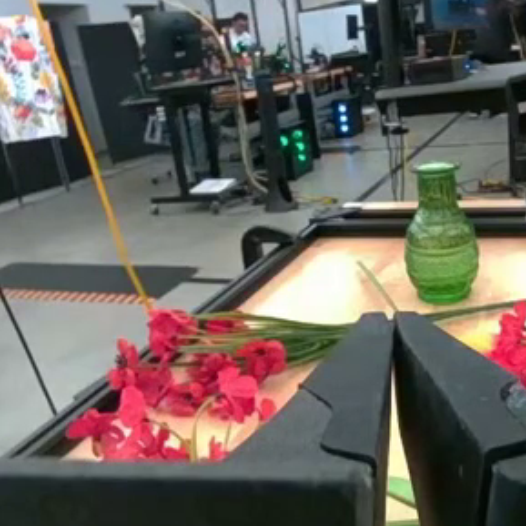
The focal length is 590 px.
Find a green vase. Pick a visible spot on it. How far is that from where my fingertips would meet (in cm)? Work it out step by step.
Where the fingertips would meet: pixel (390, 349), depth: about 11.0 cm
Green vase: pixel (443, 239), depth: about 56.1 cm
Ahead = object depth - fingertip depth = 56.1 - 11.0 = 45.1 cm
Right of the fingertips: about 9.1 cm
Down from the fingertips: about -2.6 cm
Straight-line distance = sqrt(ahead^2 + right^2 + down^2) = sqrt(45.1^2 + 9.1^2 + (-2.6)^2) = 46.1 cm
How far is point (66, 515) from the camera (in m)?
0.04
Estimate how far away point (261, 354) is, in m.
0.47
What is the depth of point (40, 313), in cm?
288.5
